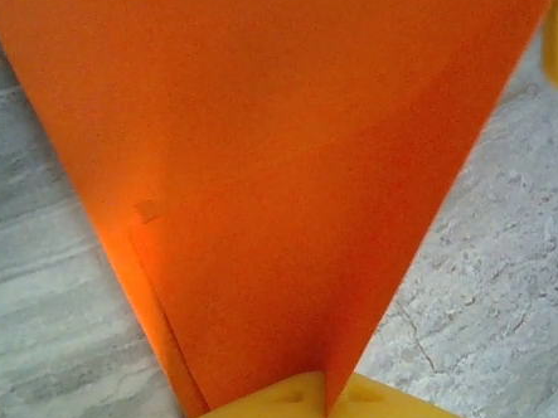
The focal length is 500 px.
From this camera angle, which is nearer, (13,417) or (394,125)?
(13,417)

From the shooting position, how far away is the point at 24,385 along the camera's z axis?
7.2cm

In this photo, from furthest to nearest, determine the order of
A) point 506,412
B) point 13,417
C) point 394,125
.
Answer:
point 506,412 → point 394,125 → point 13,417

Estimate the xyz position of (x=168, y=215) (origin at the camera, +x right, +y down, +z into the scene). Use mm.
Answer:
(-17, 1, 80)

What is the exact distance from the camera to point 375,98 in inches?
3.73

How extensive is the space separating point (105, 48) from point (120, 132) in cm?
1.2

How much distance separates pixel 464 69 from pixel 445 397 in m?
0.074

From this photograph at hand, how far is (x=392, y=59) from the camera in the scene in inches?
3.75

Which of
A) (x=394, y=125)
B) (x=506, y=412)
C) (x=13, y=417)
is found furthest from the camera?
(x=506, y=412)

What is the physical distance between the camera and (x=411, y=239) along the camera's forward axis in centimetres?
9.8

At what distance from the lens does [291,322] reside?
0.089 m

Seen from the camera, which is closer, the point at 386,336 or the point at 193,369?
the point at 193,369

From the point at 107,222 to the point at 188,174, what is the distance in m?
0.014

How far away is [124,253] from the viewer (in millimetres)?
77

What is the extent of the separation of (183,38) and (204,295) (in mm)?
41

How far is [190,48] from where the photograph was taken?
7.9 cm

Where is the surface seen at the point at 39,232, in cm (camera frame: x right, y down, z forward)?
(-3.4, 0.3, 7.3)

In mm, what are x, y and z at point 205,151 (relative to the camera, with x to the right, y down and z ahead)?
(-12, -9, 82)

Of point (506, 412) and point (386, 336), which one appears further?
point (506, 412)

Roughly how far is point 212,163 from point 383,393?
47 mm

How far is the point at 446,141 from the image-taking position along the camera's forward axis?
0.324ft

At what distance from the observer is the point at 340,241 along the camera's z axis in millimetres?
93

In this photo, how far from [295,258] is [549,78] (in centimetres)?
5.1
